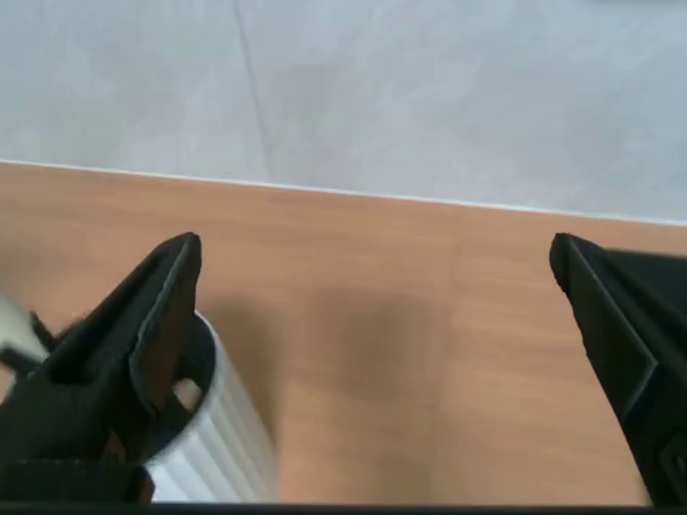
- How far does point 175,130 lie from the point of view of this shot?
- 30.4 in
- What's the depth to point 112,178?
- 35.6 in
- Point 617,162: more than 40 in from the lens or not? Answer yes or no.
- No
